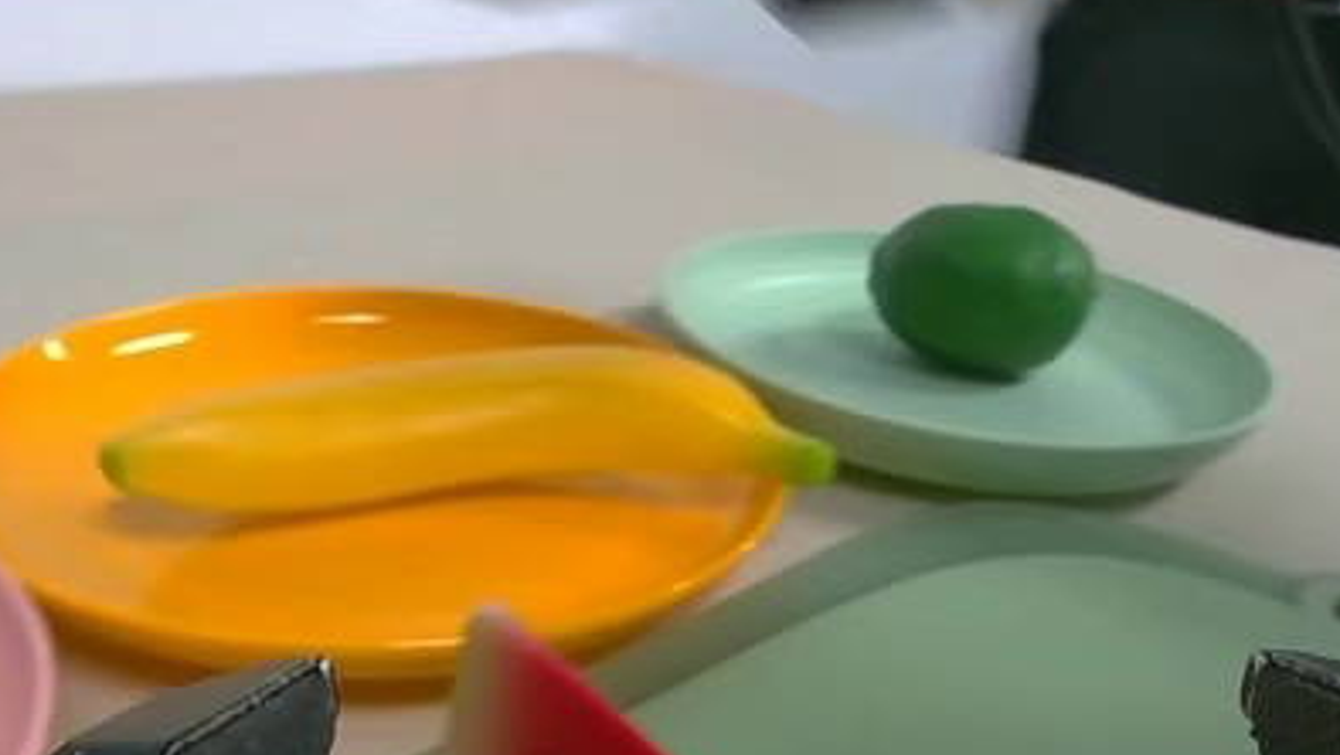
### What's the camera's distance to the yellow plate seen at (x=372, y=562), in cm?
around 30 cm

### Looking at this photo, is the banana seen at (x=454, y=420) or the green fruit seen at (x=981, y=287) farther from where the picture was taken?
the green fruit

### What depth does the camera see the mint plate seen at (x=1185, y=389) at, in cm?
around 43 cm

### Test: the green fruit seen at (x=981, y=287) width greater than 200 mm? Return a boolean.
false

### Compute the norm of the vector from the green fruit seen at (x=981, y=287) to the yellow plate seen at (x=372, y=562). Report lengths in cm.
around 21 cm

